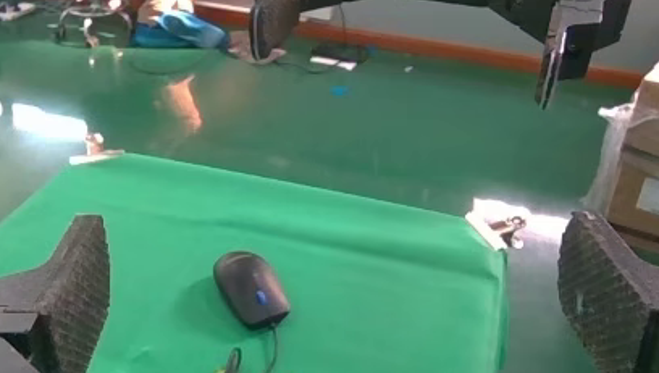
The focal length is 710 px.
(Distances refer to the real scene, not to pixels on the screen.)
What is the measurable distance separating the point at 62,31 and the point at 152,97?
0.844m

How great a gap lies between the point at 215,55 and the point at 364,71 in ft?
2.275

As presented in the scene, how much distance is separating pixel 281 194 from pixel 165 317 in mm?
261

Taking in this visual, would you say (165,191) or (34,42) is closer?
(165,191)

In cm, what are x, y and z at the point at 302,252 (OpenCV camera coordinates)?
(-3.2, 7.7, 81.8)

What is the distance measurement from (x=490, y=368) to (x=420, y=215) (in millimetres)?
254

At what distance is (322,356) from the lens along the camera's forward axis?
0.683 meters

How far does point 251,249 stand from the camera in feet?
2.681

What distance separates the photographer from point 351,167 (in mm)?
2487

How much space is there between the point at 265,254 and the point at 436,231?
0.213 m

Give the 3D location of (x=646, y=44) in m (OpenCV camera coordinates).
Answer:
(1.260, -0.566, 2.867)

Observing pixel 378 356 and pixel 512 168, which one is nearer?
pixel 378 356

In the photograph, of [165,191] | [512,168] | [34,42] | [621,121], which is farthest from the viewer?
[34,42]

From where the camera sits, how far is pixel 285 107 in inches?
111.89

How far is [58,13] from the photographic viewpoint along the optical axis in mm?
3587

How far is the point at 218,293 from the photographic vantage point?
0.751m

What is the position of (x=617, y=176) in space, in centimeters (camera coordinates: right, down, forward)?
(79.5, -2.6, 198.7)

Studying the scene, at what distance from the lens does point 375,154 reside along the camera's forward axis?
8.419 ft

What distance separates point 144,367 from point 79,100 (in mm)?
2361

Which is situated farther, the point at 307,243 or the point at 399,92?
the point at 399,92

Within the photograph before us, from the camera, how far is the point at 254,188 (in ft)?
3.032

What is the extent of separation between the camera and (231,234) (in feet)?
2.752

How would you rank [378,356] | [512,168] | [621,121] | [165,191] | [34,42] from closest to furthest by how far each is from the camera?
[378,356]
[165,191]
[621,121]
[512,168]
[34,42]
